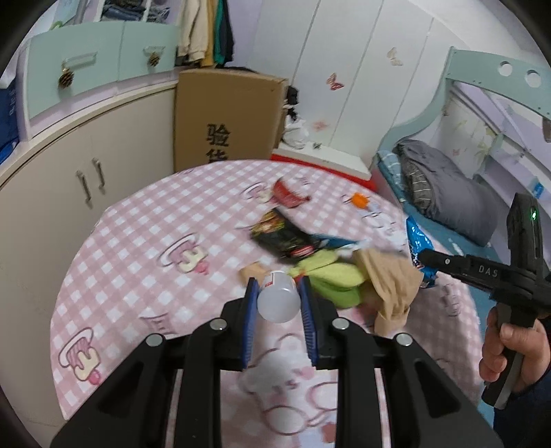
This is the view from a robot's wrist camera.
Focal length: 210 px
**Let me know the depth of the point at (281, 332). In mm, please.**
It's about 167 millimeters away.

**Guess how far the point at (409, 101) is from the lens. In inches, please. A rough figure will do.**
It's roughly 44 inches from the lens.

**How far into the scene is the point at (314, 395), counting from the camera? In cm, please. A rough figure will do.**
It's about 13 centimeters away.

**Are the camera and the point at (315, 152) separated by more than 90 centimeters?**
yes

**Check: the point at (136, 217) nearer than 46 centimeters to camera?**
yes

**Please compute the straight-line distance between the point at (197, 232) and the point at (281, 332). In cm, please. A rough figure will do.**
Best guess: 14 centimeters.

